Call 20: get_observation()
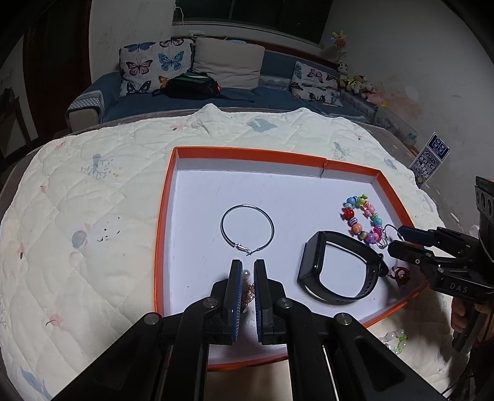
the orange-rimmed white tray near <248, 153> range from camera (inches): 8.2
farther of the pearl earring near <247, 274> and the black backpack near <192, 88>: black backpack
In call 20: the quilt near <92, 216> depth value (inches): 5.8
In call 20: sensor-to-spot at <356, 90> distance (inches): 64.7
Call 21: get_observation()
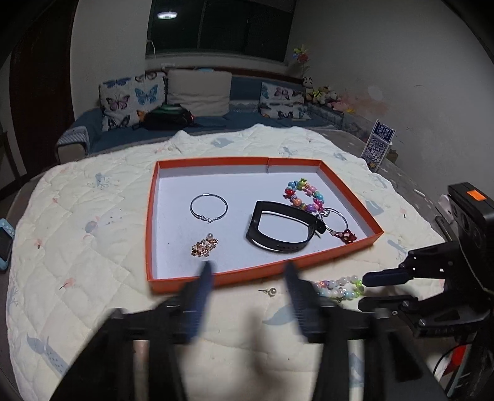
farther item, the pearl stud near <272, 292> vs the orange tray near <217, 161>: orange tray
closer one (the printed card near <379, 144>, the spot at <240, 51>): printed card near <379, 144>
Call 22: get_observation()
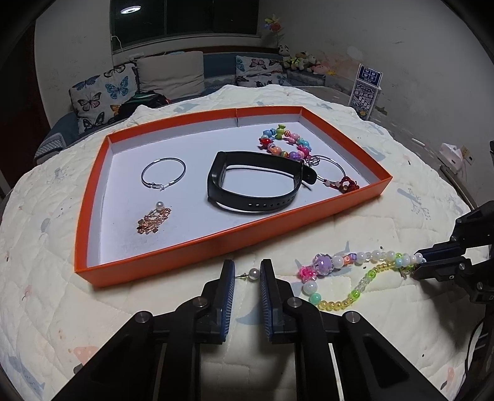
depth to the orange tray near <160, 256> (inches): 3.9
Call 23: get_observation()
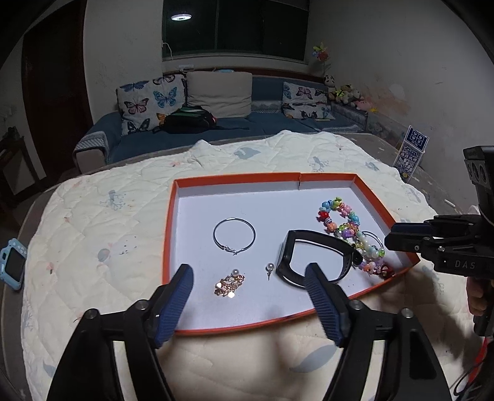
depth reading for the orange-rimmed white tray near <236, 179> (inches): 10.5
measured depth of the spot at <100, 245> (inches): 7.6
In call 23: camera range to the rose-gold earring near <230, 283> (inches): 6.9
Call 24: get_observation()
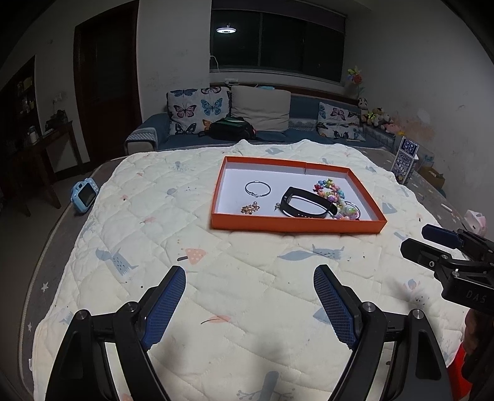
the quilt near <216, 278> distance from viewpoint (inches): 8.5
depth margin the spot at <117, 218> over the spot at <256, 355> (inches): 5.9
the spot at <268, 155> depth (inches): 19.8
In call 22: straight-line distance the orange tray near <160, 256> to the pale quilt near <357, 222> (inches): 6.6
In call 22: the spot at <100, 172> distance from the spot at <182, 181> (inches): 3.8
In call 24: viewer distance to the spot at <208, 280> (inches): 8.4
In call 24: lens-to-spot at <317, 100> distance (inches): 75.5
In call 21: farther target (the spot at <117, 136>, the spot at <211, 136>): spot at <117, 136>
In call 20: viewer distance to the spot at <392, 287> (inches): 6.2
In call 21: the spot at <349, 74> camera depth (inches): 65.0
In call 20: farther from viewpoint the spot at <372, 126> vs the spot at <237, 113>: spot at <372, 126>
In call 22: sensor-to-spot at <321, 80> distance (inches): 63.6
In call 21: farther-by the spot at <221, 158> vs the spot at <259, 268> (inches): 5.3
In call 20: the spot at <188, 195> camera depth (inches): 7.2
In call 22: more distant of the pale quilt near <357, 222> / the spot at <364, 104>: spot at <364, 104>
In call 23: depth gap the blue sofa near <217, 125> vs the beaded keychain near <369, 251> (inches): 49.0
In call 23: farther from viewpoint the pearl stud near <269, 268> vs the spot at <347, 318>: pearl stud near <269, 268>
